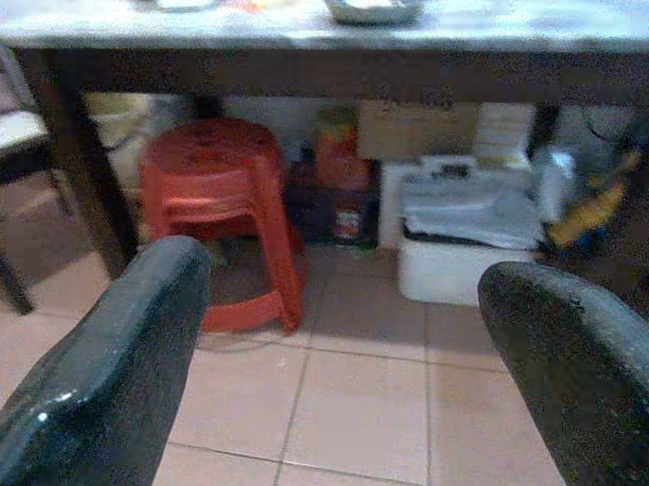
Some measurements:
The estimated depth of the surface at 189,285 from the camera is 8.7 cm.
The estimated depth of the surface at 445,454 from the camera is 83.4 cm.
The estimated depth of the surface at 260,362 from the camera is 100.7 cm.
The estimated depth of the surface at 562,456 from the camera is 7.5 cm.
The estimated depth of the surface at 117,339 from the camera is 6.2 cm.
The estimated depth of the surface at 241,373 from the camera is 98.3 cm.
